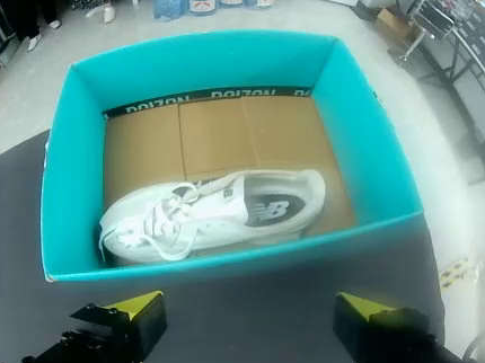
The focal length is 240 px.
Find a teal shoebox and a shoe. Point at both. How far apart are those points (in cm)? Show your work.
Teal shoebox: pixel (164, 71), depth ≈ 29.4 cm
Shoe: pixel (166, 221), depth ≈ 25.3 cm
Offset across the image ≈ 22.2 cm
Depth offset = 29.4 - 25.3 = 4.1 cm
Straight-line distance = sqrt(offset across the image^2 + depth offset^2) = sqrt(22.2^2 + 4.1^2) = 22.6 cm
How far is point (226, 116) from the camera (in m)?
0.385
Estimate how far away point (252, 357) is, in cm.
30.2
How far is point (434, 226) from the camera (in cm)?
129.4
